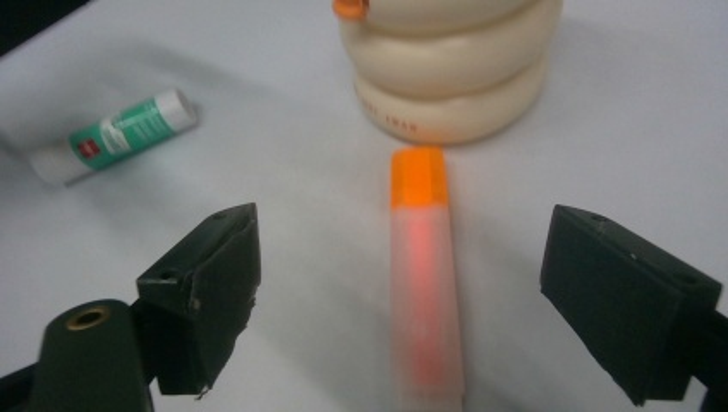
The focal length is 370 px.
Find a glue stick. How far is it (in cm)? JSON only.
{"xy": [121, 131], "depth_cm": 22.8}
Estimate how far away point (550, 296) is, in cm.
9.4
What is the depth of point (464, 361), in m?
0.141
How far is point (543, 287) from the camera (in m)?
0.097
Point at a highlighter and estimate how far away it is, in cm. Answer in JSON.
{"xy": [416, 177], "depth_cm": 17.0}
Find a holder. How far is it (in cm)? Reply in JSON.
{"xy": [450, 78], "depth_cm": 15.4}
